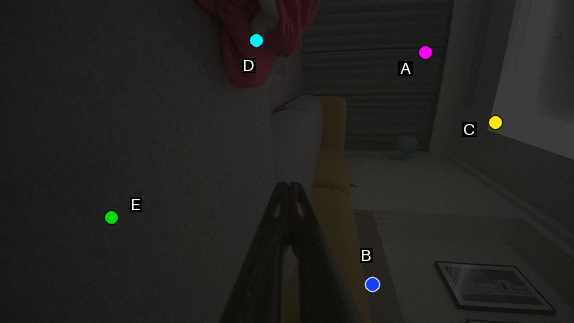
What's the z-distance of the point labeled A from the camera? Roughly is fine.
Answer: 10 feet
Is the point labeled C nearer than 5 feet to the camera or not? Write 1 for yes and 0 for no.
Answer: 0
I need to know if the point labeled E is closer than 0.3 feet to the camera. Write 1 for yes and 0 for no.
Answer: 0
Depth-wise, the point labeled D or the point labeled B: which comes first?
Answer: the point labeled D
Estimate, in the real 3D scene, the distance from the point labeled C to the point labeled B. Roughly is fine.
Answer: 9 feet
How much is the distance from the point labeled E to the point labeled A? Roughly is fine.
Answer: 13 feet
